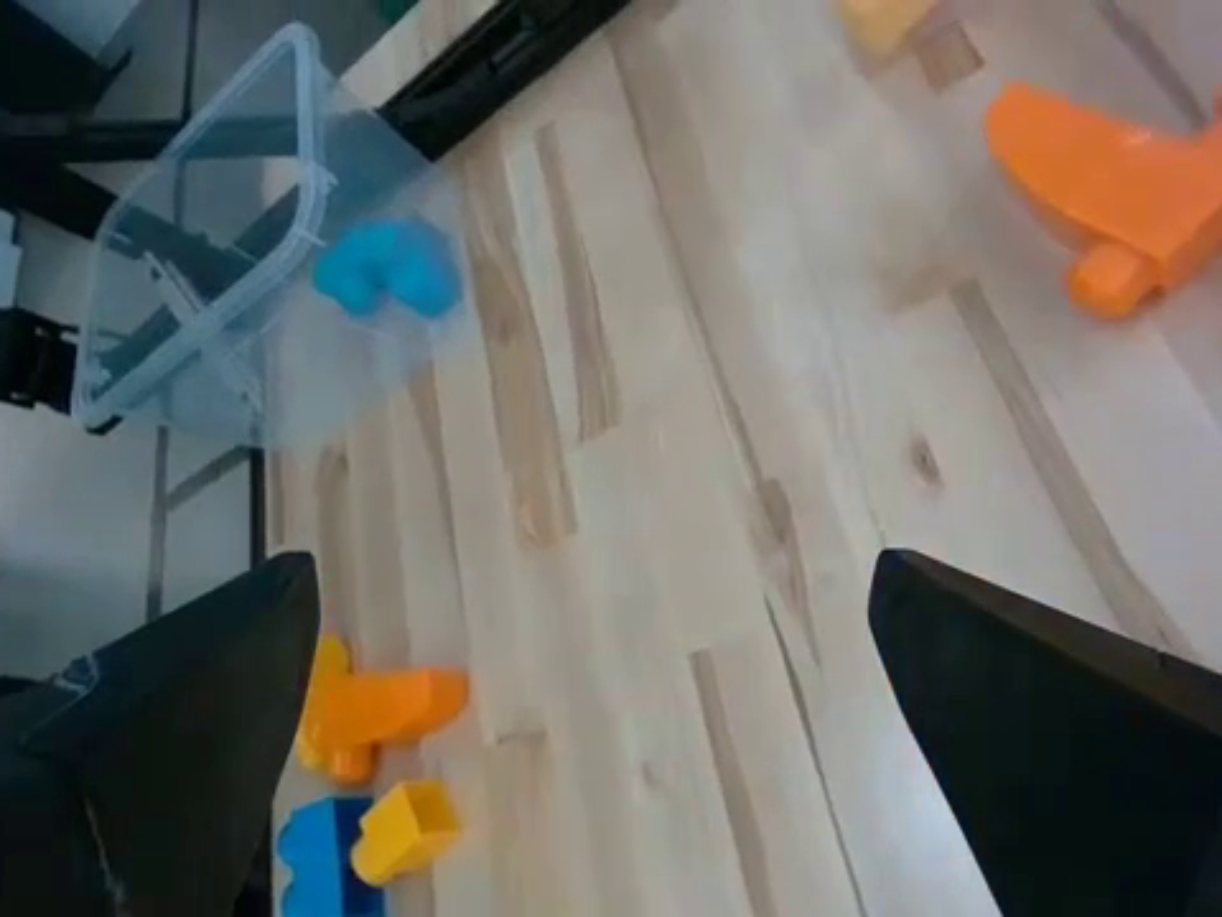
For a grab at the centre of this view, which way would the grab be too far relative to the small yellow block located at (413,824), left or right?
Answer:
Right.
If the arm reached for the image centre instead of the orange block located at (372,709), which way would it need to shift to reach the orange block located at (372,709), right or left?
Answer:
Left.
